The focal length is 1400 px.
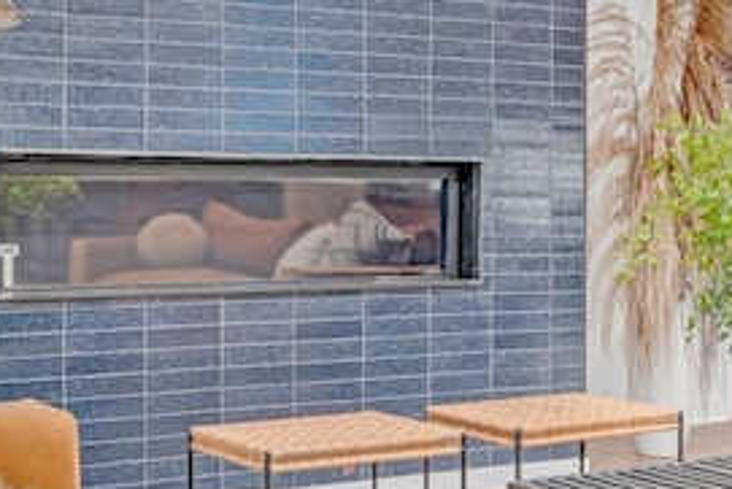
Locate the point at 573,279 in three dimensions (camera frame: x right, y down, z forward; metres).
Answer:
(0.69, 0.12, 4.82)

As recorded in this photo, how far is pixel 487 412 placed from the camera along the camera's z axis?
11.0 ft

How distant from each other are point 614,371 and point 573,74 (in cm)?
108

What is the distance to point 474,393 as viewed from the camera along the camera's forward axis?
15.0 ft

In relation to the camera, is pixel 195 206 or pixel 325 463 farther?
pixel 195 206

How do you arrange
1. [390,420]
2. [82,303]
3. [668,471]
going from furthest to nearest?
[82,303], [390,420], [668,471]

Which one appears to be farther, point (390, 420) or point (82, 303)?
point (82, 303)

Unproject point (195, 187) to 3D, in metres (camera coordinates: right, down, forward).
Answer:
(-0.50, -0.17, 4.10)

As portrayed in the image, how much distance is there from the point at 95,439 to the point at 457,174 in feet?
4.97

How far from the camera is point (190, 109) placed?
400 cm

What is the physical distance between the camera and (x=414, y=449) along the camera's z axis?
3011mm

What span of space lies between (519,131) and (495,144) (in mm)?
112

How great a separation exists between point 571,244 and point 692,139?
2.53 metres

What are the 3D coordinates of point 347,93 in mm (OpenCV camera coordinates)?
(-60, -464, 4296)

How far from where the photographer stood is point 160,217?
13.3 feet

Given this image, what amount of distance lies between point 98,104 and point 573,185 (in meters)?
1.76

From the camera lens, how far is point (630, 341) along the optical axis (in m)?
5.11

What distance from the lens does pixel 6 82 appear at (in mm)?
3708

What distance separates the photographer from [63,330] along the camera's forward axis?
12.5ft

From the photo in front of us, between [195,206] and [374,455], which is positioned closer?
[374,455]

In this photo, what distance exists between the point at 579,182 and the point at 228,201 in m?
1.32

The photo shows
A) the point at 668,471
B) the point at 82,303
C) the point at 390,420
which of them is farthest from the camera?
the point at 82,303

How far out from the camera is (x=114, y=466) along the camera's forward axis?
3.88 m
